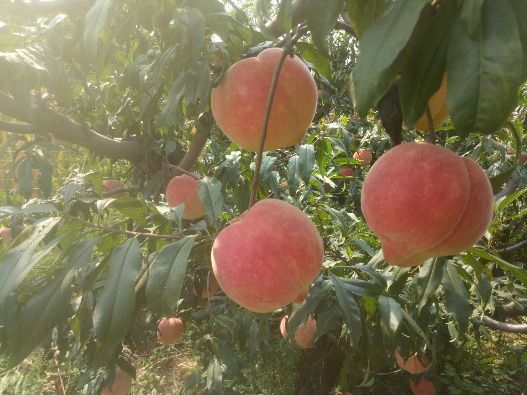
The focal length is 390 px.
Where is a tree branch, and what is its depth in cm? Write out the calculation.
Location: (134, 233)
Edges: (62, 216), (213, 238)
Size in pixels = √((213 - 62)² + (238 - 216)²) = 153 px
True size ≈ 14.3 cm
Distance from the camera = focal length × true size / size in pixels = 390 × 14.3 / 153 = 36.5 cm
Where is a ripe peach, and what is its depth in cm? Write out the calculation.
Location: (425, 203)
Edges: (362, 204), (492, 203)
Size in pixels = √((492 - 362)² + (204 - 203)²) = 130 px
True size ≈ 8.3 cm
Distance from the camera = focal length × true size / size in pixels = 390 × 8.3 / 130 = 24.9 cm
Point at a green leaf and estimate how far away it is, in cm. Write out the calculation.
Location: (116, 300)
Edges: (100, 364), (131, 238)
Size in pixels = √((131 - 100)² + (364 - 238)²) = 130 px
True size ≈ 9.4 cm
Distance from the camera = focal length × true size / size in pixels = 390 × 9.4 / 130 = 28.2 cm
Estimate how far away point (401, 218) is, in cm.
24.7
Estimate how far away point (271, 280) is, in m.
0.283
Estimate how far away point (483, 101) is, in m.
0.174
